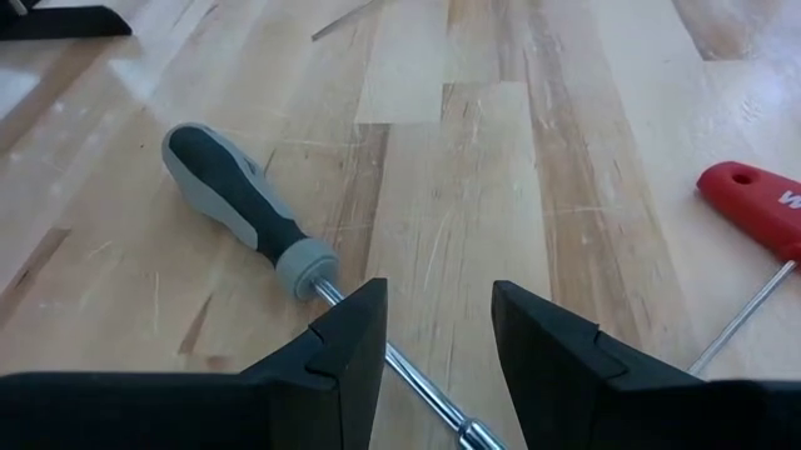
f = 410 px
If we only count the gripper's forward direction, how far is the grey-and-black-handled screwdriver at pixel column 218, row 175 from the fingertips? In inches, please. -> Around 2.4 in to go.
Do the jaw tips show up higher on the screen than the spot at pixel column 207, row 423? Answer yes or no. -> Yes.
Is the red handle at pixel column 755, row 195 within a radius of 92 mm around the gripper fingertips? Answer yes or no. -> no
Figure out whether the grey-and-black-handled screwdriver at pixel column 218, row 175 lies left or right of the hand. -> My answer: left.
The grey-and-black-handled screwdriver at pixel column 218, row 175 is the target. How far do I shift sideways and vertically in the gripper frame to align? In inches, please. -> Go 3.3 in left and 0.8 in up.
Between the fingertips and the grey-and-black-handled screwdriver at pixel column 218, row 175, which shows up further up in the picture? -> The grey-and-black-handled screwdriver at pixel column 218, row 175 is further up in the picture.
